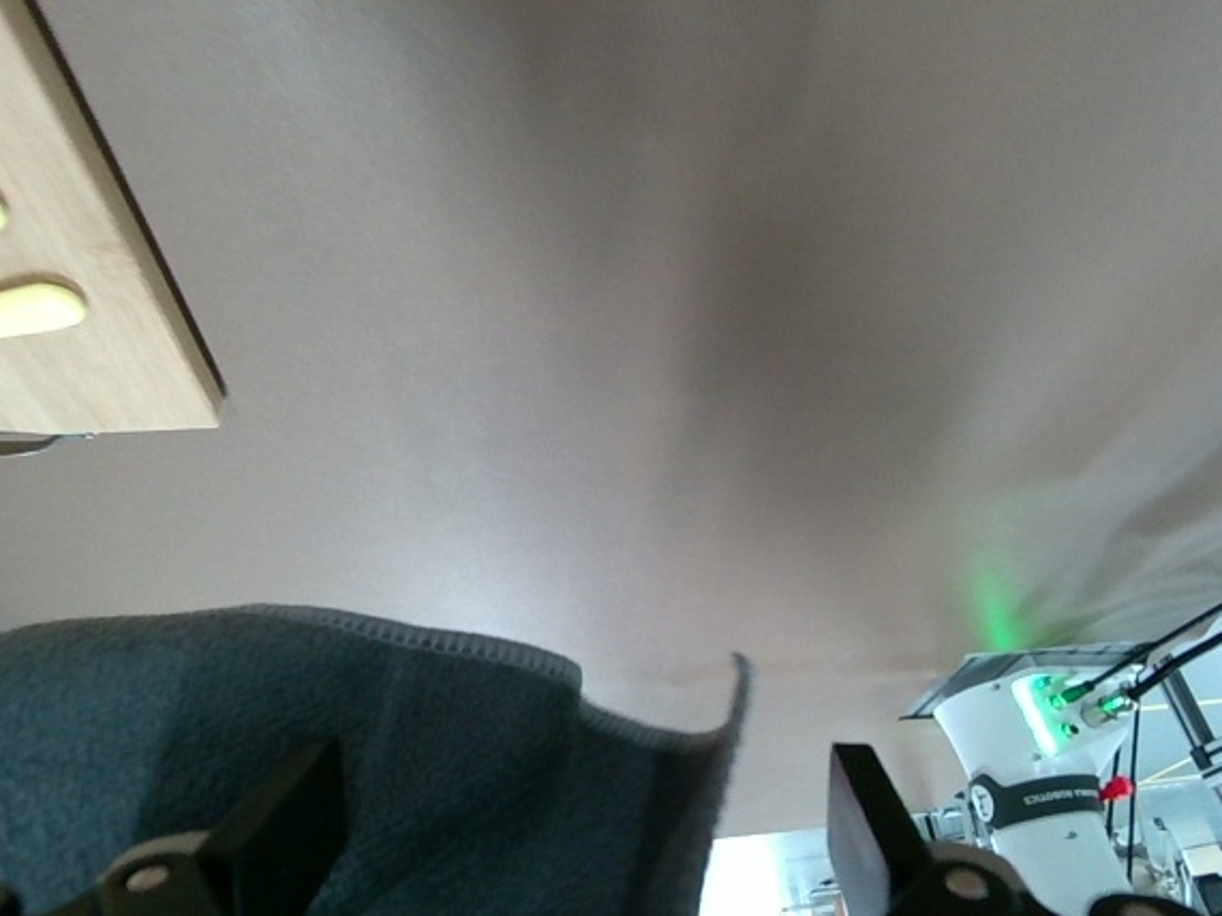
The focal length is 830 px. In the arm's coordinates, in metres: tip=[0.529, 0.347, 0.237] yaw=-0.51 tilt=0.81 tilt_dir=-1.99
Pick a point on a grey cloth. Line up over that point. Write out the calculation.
Grey cloth: pixel (459, 786)
Going straight down, the gripper lands at: (592, 758)
Offset right in the picture ≈ -0.026 m
Offset up in the picture ≈ 0.005 m (measured in the arm's xy plane; from this camera angle, the point appears below the landing spot)
Picture right, in the arm's axes = (cos(yaw), sin(yaw)) = (cos(-0.51), sin(-0.51)) = (0.873, -0.488)
Picture up, in the arm's axes = (-sin(yaw), cos(yaw)) = (0.488, 0.873)
Move = offset right × picture right + offset up × picture up = -0.026 × (0.873, -0.488) + 0.005 × (0.488, 0.873) = (-0.020, 0.017) m
New position = tip + move = (0.529, 0.347) + (-0.020, 0.017) = (0.509, 0.364) m
Distance to move = √((-0.020)² + 0.017²) = 0.026 m
Lined up to begin with (within 0.02 m)? 0.026 ≥ 0.02, so no
